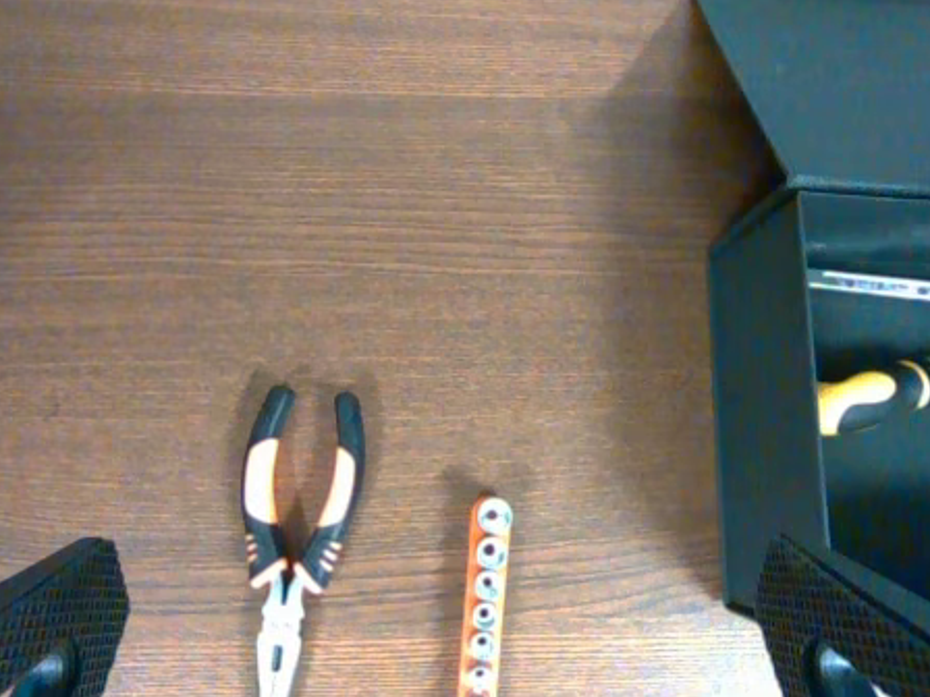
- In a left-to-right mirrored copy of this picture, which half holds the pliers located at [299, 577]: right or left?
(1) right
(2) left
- (1)
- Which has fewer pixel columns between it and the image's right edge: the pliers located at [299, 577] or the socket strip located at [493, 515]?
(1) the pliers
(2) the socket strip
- (2)
